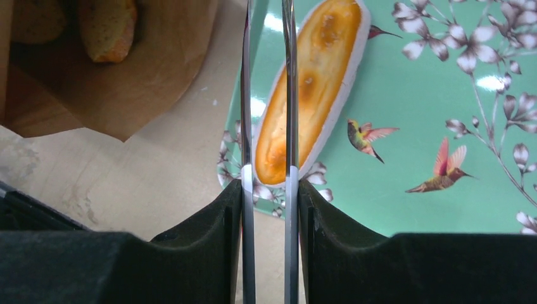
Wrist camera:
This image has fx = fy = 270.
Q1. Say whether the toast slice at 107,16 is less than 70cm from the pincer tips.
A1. Yes

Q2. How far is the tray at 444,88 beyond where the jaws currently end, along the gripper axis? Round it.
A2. 6in

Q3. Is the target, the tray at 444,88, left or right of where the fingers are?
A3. Right

